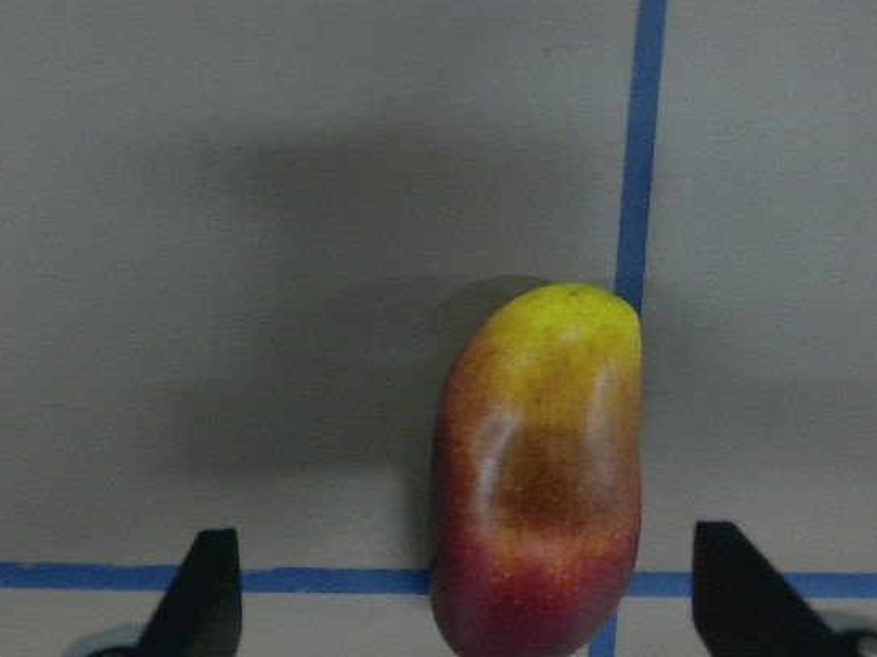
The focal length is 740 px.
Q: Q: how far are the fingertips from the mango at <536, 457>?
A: 6.5 cm
